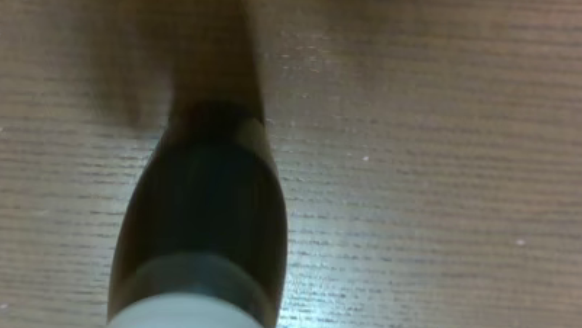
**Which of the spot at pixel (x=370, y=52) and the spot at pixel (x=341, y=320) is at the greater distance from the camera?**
the spot at pixel (x=341, y=320)

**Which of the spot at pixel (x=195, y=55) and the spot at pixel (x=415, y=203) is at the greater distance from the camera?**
the spot at pixel (x=415, y=203)

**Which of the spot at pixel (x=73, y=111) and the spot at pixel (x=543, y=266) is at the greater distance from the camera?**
the spot at pixel (x=543, y=266)

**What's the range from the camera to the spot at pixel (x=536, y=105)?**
0.164 metres

